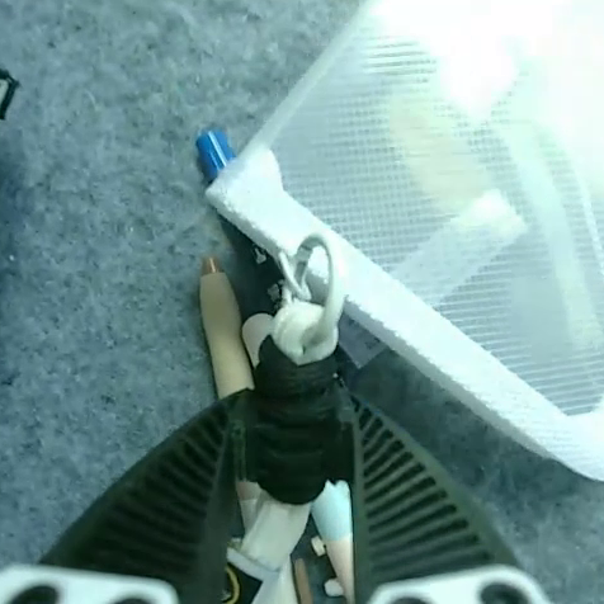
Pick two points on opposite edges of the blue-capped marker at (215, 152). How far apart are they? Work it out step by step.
Physical span ≈ 1.0 cm
Edges: (199, 160), (230, 146)
Span in the image = √((230 − 199)² + (160 − 146)²) = 34 px
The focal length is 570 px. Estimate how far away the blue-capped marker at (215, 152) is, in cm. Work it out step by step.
Depth = focal length × physical span ÷ span in the image = 570 × 1.0 ÷ 34 = 16.8 cm
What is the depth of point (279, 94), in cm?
17.6
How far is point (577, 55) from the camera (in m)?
0.177
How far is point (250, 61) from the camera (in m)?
0.177
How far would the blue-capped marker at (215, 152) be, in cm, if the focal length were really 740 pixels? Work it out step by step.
Depth = focal length × physical span ÷ span in the image = 740 × 1.0 ÷ 34 = 21.8 cm
